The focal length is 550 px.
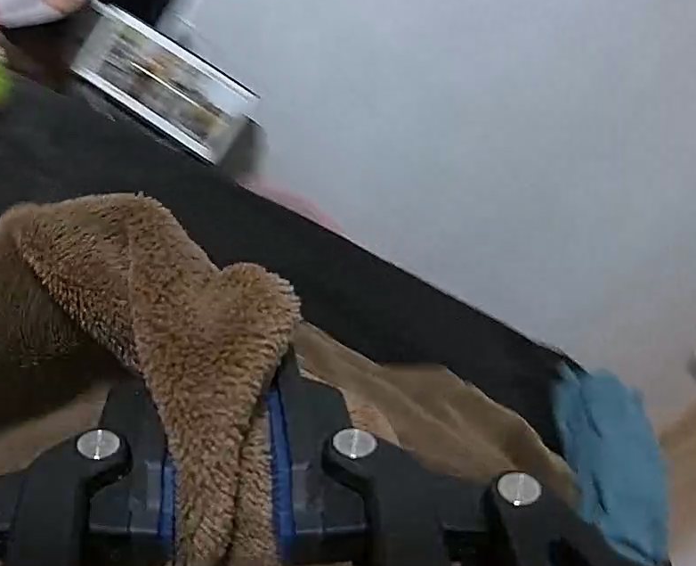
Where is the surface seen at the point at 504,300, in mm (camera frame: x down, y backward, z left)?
(52, -1321, -388)

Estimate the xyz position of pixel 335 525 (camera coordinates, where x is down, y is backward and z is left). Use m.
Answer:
(0.034, -0.073, 0.000)

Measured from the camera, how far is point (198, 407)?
0.284ft

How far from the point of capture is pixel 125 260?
10.4 centimetres

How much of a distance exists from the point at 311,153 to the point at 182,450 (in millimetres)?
1146

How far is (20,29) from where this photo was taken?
0.821m

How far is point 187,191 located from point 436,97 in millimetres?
734

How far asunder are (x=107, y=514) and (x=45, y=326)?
0.205 feet

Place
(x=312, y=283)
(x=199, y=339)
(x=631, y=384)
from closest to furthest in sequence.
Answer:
(x=199, y=339) < (x=312, y=283) < (x=631, y=384)

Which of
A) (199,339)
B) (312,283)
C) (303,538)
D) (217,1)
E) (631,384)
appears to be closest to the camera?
(303,538)

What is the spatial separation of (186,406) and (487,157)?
3.743ft

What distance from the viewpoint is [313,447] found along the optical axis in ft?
0.280

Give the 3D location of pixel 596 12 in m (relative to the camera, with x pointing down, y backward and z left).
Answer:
(-0.513, -0.946, -0.542)

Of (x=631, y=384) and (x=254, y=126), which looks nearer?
(x=254, y=126)

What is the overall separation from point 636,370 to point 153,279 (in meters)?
1.558

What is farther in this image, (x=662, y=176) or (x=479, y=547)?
(x=662, y=176)

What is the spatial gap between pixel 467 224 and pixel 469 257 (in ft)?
0.280

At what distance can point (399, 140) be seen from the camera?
1147mm

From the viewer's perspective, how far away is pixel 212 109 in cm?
87.3

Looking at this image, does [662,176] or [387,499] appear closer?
[387,499]

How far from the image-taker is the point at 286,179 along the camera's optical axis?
122.1cm

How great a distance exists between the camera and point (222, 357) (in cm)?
9.4

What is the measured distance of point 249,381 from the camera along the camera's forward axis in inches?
3.63
